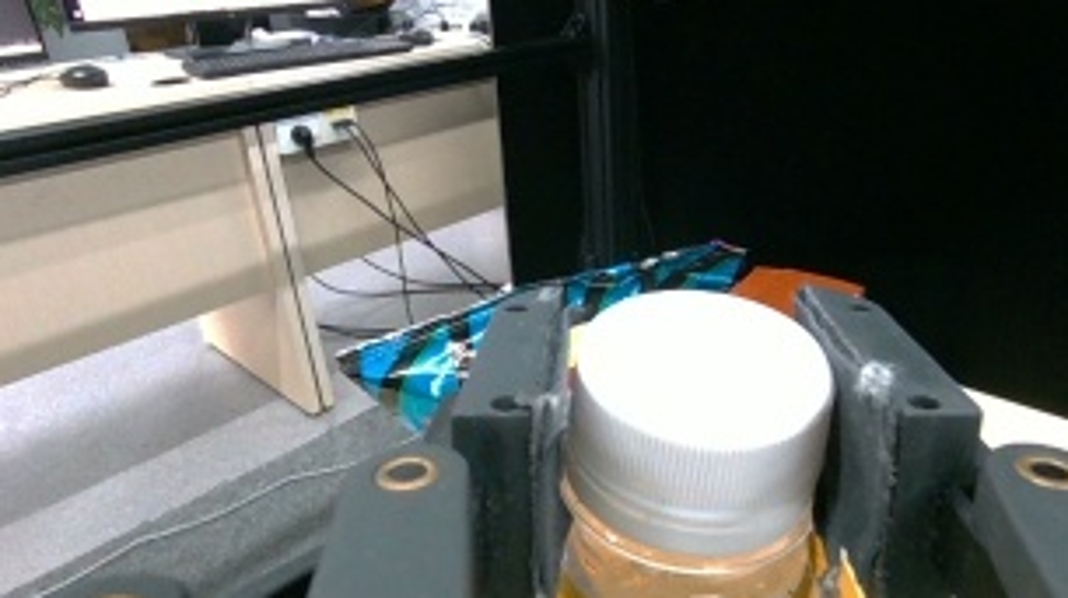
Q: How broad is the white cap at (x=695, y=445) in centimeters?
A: Looks like 2.7 cm.
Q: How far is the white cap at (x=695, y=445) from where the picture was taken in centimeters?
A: Roughly 7.5 cm from the viewpoint.
